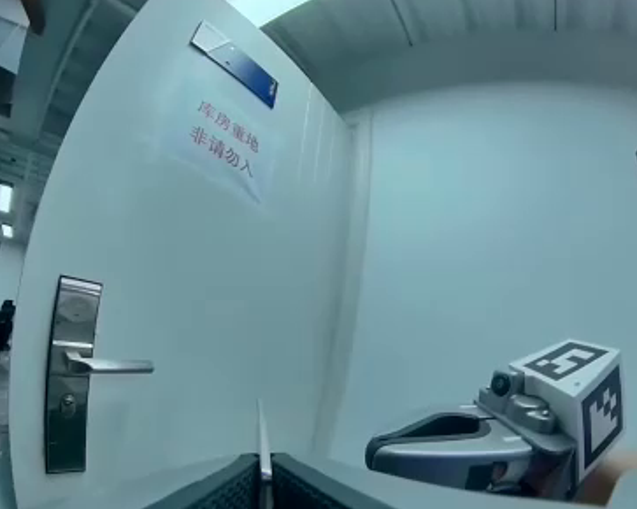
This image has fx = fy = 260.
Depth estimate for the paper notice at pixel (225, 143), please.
Estimated at 614 mm.
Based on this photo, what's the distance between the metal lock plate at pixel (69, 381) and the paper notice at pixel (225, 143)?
Looks like 597 mm.
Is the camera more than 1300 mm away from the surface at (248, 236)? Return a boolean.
False
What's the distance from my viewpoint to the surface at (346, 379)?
I'd say 864 mm.
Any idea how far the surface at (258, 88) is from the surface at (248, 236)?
It's about 440 mm.
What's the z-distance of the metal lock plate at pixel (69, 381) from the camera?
266 mm, roughly.
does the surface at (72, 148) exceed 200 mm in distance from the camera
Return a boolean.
True
